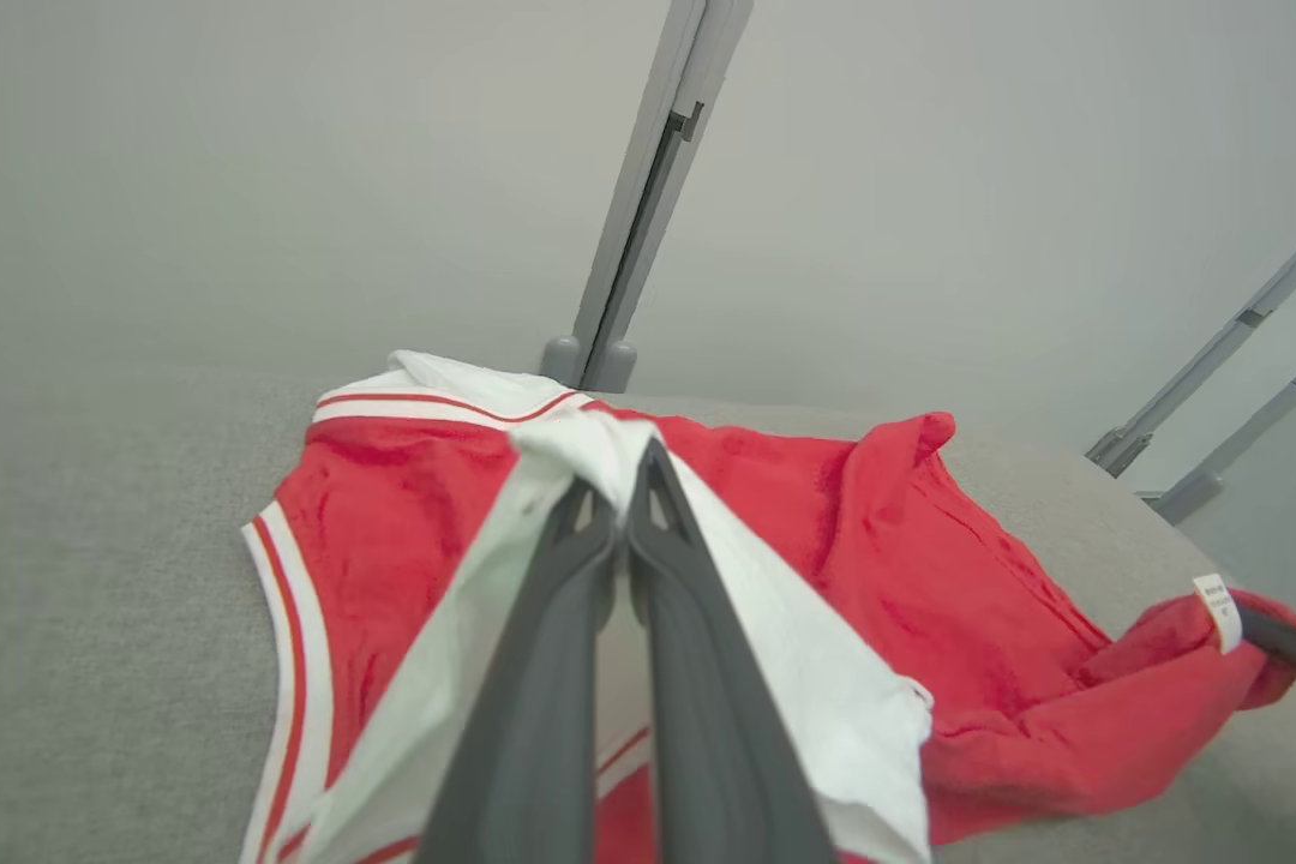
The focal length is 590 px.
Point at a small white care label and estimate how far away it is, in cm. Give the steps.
Location: (1231, 634)
Endpoints: (1206, 575), (1235, 646)
Span in pixels = √((1235 − 1206)² + (646 − 575)²) = 77 px
Actual span ≈ 3.0 cm
Distance = focal length × actual span / span in pixels = 590 × 3.0 / 77 = 23.0 cm
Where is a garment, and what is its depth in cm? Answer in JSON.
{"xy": [1077, 715], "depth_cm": 22.8}
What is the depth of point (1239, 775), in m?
0.283
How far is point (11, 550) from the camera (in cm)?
19.7
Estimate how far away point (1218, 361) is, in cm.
98.6
